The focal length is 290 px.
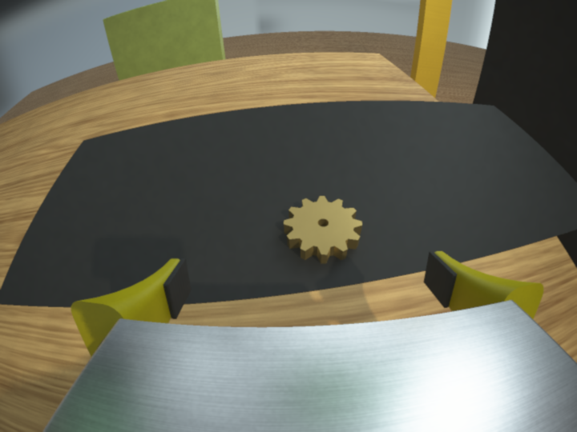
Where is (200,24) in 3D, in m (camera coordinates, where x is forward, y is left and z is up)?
(1.256, 0.461, 1.009)

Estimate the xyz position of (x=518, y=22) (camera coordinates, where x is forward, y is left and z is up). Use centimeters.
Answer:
(38.3, -49.0, 41.2)

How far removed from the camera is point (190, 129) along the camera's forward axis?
310 millimetres

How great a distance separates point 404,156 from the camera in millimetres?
258

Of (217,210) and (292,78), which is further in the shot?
(292,78)

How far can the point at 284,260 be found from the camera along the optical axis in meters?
0.182

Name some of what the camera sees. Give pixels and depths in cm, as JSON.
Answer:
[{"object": "gear", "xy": [321, 237], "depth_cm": 18.2}]

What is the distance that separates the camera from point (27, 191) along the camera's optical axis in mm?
255

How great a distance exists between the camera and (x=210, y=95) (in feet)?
1.246

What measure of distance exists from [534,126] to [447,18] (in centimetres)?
139.8

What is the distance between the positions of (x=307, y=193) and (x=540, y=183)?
0.256 metres

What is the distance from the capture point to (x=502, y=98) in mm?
513

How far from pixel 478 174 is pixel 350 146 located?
5.12 inches

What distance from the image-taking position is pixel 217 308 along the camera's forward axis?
16.0 centimetres

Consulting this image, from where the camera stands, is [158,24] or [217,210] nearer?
[217,210]

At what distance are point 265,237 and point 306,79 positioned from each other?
1.008 ft

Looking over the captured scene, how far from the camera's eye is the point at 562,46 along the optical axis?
298 millimetres

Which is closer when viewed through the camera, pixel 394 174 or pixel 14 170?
pixel 394 174
